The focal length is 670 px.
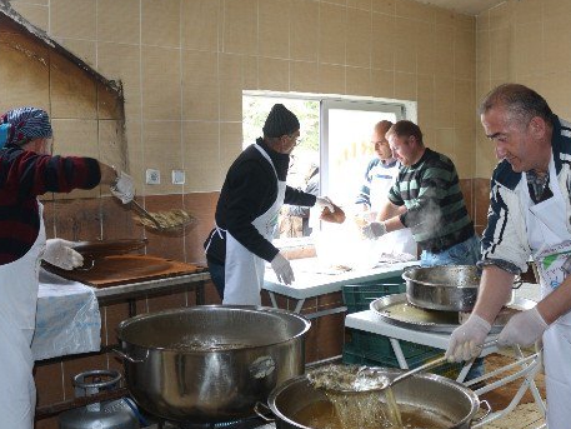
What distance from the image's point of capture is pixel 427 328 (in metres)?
2.67

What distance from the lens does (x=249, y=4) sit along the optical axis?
465cm

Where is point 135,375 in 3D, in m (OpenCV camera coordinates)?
(-0.40, 0.43, 1.80)

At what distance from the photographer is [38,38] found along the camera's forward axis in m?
3.78

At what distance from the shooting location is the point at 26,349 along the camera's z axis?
263 cm

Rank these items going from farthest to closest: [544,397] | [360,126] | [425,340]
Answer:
[360,126] → [544,397] → [425,340]

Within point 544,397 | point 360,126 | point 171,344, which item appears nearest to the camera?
point 171,344

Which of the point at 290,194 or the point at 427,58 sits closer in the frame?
the point at 290,194

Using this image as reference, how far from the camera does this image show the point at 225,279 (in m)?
3.82

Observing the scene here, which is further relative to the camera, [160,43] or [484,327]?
[160,43]

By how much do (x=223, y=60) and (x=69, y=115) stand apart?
3.72 feet

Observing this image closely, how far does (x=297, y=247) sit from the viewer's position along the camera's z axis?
5161 mm

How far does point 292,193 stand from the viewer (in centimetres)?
435

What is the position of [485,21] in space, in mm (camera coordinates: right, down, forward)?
(1907, -1834, 6319)

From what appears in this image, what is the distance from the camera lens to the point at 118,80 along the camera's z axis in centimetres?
408

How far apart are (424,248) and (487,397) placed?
1210 millimetres

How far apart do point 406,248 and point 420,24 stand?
210 cm

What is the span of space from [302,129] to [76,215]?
6.59 feet

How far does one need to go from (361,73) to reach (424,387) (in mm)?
4024

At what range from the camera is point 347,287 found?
395 cm

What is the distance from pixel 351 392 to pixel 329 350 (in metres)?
3.80

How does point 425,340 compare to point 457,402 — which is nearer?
point 457,402

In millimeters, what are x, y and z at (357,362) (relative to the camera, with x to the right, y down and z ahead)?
(422, 858, 3860)
